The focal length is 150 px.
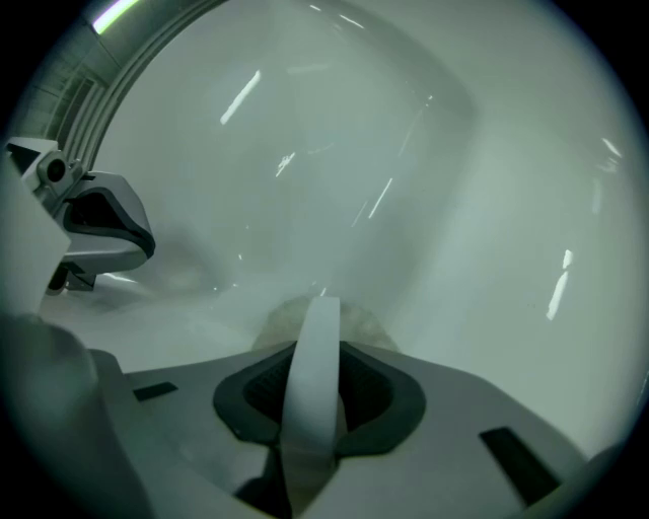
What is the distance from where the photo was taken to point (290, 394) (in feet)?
0.22

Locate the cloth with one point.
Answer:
[317,355]

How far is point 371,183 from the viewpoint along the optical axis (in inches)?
5.97

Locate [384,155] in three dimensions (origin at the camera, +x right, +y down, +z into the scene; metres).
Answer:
(0.067, -0.126, 0.146)

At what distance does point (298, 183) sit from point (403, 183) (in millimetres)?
116

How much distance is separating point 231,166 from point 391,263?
196 millimetres

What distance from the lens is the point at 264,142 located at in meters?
0.13

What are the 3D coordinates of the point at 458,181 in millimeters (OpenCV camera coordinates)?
(153, -97, 131)

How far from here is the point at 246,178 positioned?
0.444 feet

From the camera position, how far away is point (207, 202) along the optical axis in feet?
0.42

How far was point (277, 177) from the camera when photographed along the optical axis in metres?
0.14

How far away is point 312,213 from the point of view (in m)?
0.15

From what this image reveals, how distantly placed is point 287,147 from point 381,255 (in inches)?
5.99

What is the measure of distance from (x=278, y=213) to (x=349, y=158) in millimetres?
96

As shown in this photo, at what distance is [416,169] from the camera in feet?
0.48
